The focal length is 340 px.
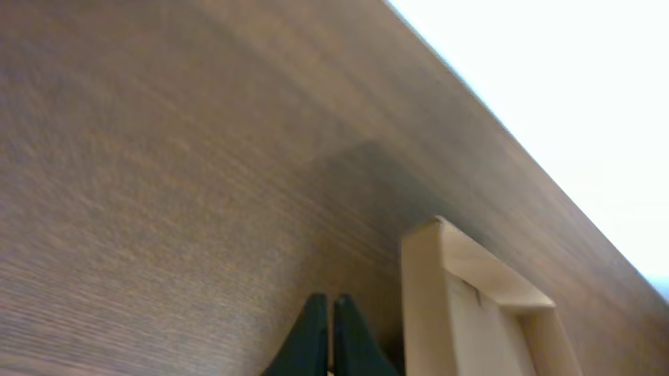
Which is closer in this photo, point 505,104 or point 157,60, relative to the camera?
point 157,60

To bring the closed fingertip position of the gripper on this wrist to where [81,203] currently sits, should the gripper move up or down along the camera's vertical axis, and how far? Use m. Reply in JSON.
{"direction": "up", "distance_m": 0.025}

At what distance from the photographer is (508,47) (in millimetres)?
347

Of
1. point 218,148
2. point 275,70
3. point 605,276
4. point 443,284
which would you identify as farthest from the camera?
point 605,276

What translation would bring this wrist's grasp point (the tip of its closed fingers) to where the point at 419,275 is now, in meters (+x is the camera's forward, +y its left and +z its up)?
(0.153, -0.063, -0.029)

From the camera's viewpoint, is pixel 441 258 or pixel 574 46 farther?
pixel 574 46

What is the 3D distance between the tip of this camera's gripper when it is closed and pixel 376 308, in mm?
233

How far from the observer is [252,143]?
264mm

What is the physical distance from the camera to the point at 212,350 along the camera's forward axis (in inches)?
9.29

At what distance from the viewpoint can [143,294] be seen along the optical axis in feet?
0.713

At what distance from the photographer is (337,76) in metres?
0.312

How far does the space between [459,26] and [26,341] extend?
0.425 metres

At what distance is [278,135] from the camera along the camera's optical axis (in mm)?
277

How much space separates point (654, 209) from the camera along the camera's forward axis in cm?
47.3

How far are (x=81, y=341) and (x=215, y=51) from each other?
8.31 inches

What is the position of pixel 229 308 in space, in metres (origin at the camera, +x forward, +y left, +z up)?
(0.244, 0.077, -0.086)

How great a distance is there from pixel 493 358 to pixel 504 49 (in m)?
0.302

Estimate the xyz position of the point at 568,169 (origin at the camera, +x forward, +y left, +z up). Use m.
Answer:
(0.473, -0.327, 0.027)

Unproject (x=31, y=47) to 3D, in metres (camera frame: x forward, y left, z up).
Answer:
(0.199, 0.180, 0.084)

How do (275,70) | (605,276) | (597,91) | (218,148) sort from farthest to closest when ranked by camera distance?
(605,276)
(597,91)
(275,70)
(218,148)

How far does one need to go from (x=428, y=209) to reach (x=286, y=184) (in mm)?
161

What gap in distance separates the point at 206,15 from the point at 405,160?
8.57 inches

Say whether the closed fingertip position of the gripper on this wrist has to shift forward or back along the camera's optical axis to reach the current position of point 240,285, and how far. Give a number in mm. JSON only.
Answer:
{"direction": "forward", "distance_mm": 155}

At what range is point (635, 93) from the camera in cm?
33.6

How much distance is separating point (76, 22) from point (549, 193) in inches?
22.07

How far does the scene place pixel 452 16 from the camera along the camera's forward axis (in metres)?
0.343

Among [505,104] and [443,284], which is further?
[505,104]
